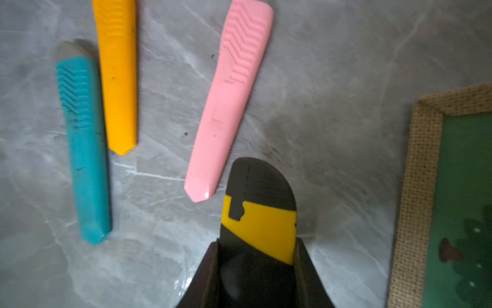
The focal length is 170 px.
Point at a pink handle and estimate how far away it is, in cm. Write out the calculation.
Location: (250, 15)
Edges: (208, 96), (245, 106)
Apparent span = √((245 − 208)² + (106 − 96)²) = 38 px
Physical span ≈ 2.8 cm
Depth = focal length × physical span ÷ apparent span = 170 × 2.8 ÷ 38 = 12.5 cm
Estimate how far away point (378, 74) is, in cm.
12.5
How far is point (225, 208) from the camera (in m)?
0.09
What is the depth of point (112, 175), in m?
0.15
